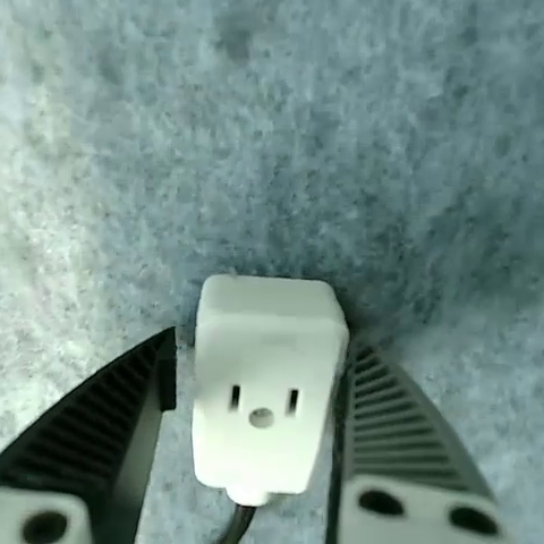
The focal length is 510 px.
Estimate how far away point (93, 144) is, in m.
0.099
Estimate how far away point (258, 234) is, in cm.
10.7
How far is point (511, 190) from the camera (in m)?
0.104
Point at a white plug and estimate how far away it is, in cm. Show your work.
Pixel: (271, 334)
Opposite edges: (196, 387), (331, 396)
Span in pixels = sqrt((331 - 196)**2 + (396 - 387)**2) = 135 px
Real span ~ 2.8 cm
Depth = focal length * real span / span in pixels = 510 * 2.8 / 135 = 10.6 cm
